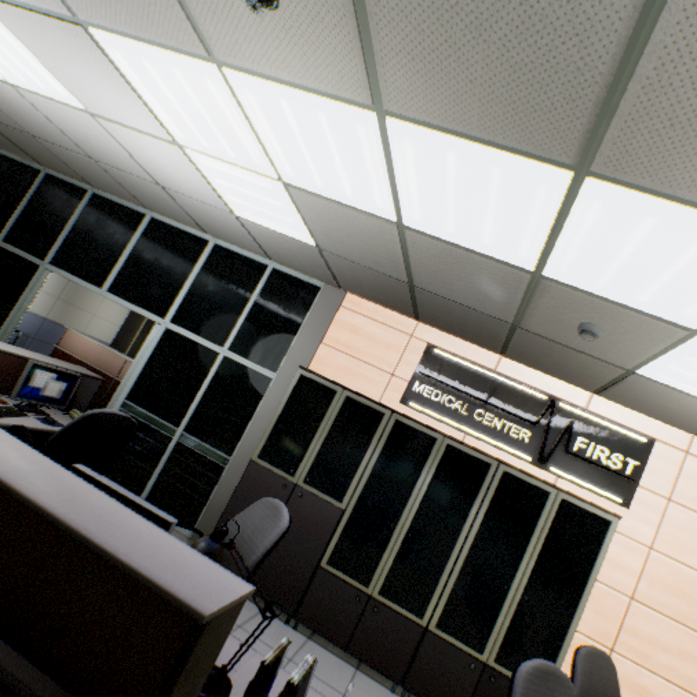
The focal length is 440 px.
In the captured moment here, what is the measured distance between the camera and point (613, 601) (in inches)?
151

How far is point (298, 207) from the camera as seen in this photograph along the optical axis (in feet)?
12.4

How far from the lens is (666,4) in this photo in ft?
4.10

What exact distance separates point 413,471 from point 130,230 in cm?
504

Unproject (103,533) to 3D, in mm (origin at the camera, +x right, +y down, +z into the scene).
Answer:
(-773, 595, 1420)

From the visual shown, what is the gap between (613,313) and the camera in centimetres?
281

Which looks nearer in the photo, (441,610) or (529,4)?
(529,4)

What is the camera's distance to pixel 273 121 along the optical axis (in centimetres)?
280

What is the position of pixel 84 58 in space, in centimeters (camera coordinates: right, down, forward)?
(-177, -195, 327)

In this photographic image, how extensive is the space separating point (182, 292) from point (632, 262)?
508 cm

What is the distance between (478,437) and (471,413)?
26 centimetres

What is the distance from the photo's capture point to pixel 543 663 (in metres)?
2.16

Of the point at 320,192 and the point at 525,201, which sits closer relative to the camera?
the point at 525,201

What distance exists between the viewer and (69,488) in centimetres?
164

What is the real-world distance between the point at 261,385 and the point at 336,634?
2742 mm

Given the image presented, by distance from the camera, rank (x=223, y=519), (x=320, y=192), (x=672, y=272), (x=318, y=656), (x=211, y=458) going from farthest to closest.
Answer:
(x=211, y=458) → (x=223, y=519) → (x=318, y=656) → (x=320, y=192) → (x=672, y=272)

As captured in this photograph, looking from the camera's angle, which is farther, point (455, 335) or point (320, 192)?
point (455, 335)

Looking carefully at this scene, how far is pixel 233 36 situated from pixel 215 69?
368mm

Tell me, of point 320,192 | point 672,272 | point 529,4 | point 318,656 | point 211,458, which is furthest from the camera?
point 211,458

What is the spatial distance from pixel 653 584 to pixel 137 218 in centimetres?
742

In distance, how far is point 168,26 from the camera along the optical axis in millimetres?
2490

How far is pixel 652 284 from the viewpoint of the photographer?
2.35 meters

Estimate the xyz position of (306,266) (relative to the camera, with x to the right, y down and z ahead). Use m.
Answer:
(-0.46, -0.92, 5.16)
